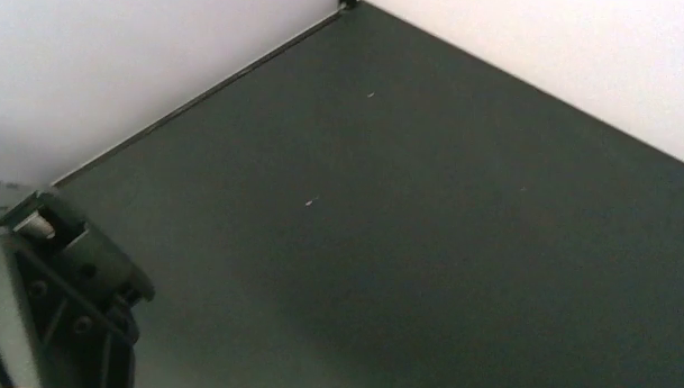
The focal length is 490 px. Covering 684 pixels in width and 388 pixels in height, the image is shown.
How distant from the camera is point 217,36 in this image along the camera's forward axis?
796mm

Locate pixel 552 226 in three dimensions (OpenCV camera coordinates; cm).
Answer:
(25.7, 4.0, 61.7)

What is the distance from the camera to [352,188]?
658mm

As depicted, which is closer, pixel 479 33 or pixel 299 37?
pixel 479 33

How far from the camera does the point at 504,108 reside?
2.440ft

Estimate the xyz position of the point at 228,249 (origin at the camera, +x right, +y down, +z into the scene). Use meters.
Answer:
(-0.143, 0.069, 0.605)

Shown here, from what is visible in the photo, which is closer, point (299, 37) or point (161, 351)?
point (161, 351)

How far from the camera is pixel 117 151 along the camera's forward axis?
71.2 cm

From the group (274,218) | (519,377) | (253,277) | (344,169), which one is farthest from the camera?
(344,169)

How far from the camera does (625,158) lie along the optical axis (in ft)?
2.237

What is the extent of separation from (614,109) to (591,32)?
11.7cm

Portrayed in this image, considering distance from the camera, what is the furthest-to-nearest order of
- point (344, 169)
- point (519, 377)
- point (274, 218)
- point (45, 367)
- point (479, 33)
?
point (479, 33) → point (344, 169) → point (274, 218) → point (519, 377) → point (45, 367)

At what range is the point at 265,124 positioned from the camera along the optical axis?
0.737 m

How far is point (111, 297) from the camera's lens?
18.8cm

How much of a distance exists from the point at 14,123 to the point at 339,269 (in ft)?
1.587

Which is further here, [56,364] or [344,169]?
[344,169]

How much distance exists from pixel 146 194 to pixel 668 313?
648mm

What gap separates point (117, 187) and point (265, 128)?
0.755 feet

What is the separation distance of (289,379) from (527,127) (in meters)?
0.481

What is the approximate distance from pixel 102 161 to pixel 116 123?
7.9cm

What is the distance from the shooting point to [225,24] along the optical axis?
0.795 meters

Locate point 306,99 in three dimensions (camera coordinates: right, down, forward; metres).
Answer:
(-0.058, -0.150, 0.767)

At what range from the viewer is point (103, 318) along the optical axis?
17.6cm
